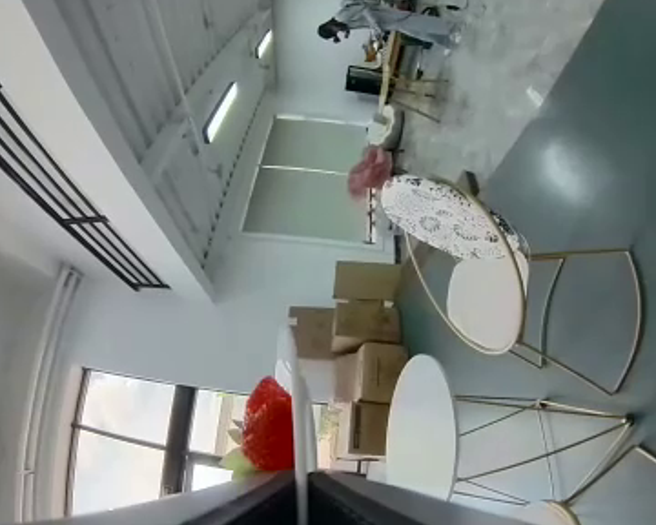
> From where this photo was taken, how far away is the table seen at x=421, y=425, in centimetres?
About 66.3 cm
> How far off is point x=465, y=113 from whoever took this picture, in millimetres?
About 2577 mm
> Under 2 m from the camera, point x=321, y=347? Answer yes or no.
No
